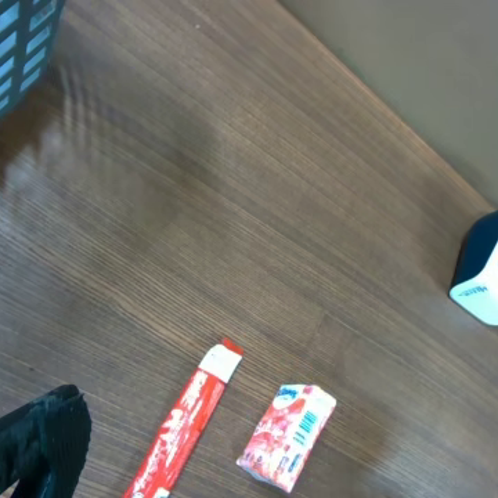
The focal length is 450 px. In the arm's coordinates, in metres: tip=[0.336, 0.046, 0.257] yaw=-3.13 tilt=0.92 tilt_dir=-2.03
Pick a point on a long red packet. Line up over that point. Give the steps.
Long red packet: at (188, 417)
Where the gripper would land: (114, 402)
Error right in the picture ≈ 0.053 m
Error up in the picture ≈ -0.010 m
Picture right, in the arm's axes = (cos(yaw), sin(yaw)) = (cos(-3.13), sin(-3.13)) = (-1.000, -0.012)
Picture up, in the arm's axes = (-sin(yaw), cos(yaw)) = (0.012, -1.000)
Move = error right × picture right + error up × picture up = 0.053 × (-1.000, -0.012) + (-0.010) × (0.012, -1.000) = (-0.053, 0.009) m
Goal = tip + move = (0.336, 0.046) + (-0.053, 0.009) = (0.283, 0.055) m
Distance to move = √((-0.053)² + 0.009²) = 0.054 m
Lined up to begin with (within 0.02 m)? 0.054 ≥ 0.02, so no
